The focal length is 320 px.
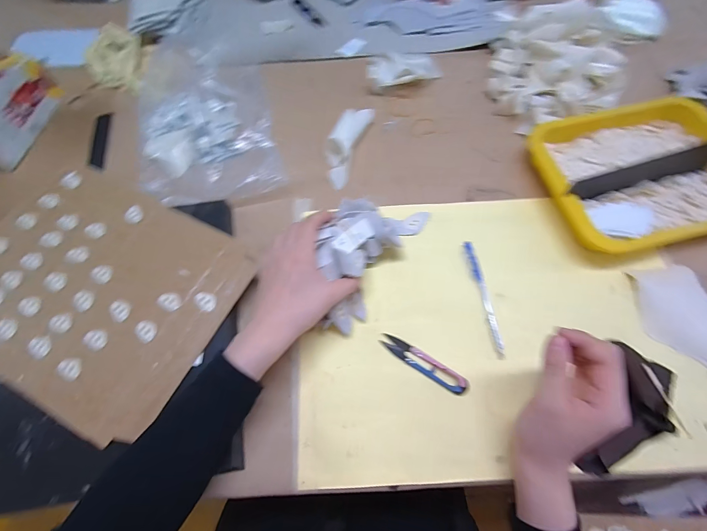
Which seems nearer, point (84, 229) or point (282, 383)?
point (282, 383)

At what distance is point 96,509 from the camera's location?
0.837 ft

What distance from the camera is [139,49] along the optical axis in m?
0.54

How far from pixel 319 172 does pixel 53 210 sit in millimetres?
337

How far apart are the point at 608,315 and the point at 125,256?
22.12 inches

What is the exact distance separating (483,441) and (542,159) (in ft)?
1.12

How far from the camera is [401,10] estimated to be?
1.908ft

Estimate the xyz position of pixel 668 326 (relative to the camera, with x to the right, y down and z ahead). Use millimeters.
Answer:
(374, 72, 383)

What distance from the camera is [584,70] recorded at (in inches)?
18.68

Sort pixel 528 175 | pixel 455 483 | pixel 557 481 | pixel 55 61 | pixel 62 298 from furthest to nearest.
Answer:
pixel 55 61, pixel 528 175, pixel 62 298, pixel 455 483, pixel 557 481

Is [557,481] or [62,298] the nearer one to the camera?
[557,481]

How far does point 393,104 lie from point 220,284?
0.37 m

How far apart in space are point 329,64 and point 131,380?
0.52 metres

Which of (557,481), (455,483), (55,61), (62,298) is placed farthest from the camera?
(55,61)

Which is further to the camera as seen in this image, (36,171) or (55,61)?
(55,61)

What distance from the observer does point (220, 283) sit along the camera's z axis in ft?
1.22

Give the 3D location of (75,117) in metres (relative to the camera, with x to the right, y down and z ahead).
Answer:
(-0.419, -0.223, 0.488)

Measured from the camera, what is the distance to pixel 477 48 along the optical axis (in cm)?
53.7

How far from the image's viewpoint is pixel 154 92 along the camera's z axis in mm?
474

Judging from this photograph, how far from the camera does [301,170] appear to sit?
1.448 feet

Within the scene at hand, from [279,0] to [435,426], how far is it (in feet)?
2.47

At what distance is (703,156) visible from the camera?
415 mm

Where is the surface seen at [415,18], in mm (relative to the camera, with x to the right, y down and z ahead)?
(110, -440, 575)
